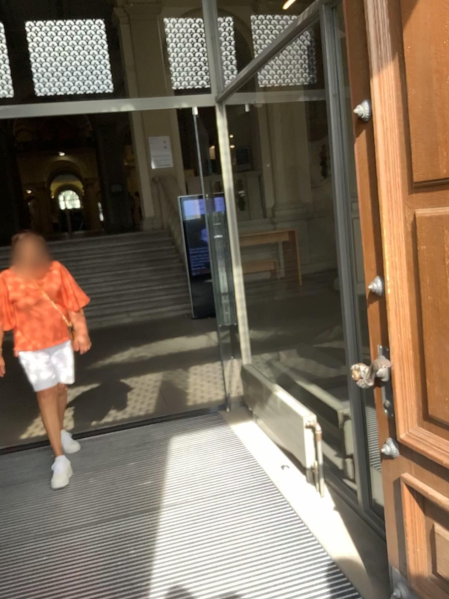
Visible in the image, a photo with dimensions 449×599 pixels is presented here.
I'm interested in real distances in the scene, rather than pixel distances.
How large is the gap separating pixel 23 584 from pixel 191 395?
7.89ft

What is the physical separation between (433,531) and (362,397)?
1048mm

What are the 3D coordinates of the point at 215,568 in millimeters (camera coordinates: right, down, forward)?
(-38, 1157, 2478)

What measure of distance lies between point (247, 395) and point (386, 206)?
3.23m

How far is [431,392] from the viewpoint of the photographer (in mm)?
1574

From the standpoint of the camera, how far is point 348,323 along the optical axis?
7.73ft

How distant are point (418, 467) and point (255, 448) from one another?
201 cm

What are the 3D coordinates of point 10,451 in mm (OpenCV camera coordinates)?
(-1518, 1076, 4099)

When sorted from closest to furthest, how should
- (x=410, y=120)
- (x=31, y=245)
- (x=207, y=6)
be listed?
(x=410, y=120) < (x=31, y=245) < (x=207, y=6)

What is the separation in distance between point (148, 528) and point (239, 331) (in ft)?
6.24

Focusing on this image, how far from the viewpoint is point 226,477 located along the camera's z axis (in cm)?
331

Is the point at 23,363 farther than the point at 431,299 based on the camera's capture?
Yes

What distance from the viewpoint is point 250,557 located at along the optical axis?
252 cm

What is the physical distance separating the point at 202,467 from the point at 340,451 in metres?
0.84

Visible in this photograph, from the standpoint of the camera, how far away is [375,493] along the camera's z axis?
2670 millimetres

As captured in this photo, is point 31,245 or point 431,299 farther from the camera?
point 31,245

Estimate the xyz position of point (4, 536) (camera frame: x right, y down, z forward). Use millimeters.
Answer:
(-1115, 1204, 2940)

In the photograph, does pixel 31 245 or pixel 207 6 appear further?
pixel 207 6

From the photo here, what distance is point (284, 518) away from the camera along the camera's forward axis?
9.21ft

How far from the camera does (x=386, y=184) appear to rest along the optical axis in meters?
1.61

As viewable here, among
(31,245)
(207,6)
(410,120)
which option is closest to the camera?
(410,120)

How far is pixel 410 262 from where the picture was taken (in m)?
1.57

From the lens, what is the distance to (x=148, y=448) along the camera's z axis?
3.87m
